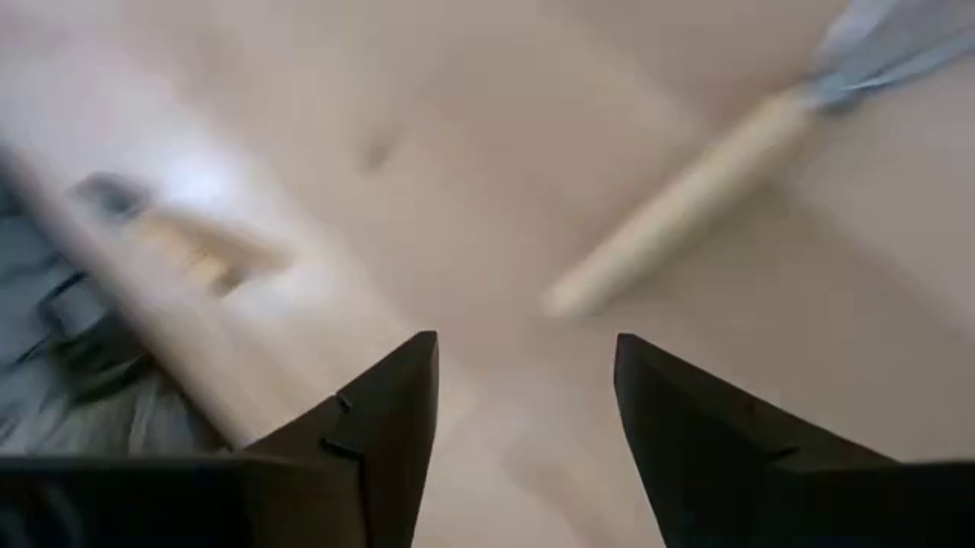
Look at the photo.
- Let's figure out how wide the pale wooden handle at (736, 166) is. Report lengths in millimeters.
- 17 millimeters
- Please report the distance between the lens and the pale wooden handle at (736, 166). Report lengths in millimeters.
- 144 millimeters
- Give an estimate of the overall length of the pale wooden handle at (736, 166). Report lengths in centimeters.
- 10.0 centimeters
